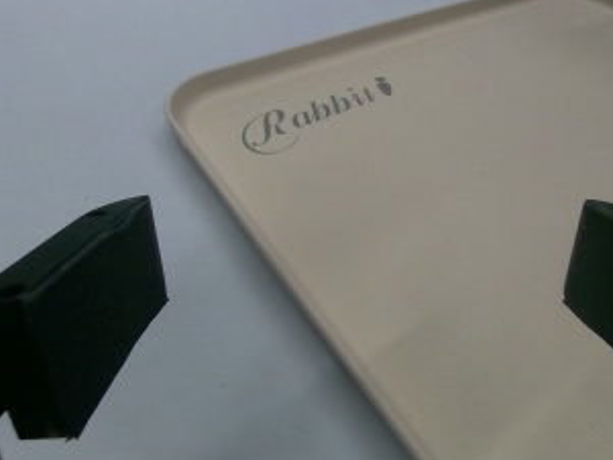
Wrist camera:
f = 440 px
Input: Between point (491, 424) and the worktop located at (25, 104), which is further from where the shot was taken?
Output: worktop located at (25, 104)
Input: Which of the two, point (420, 115) or point (165, 188), is further from the camera?
Output: point (420, 115)
Input: depth of point (212, 41)
[inches] Digits only.
Output: 11.6
Input: How far is point (47, 98) from me, looking through this camera, in inches? Digits only.
Output: 9.7
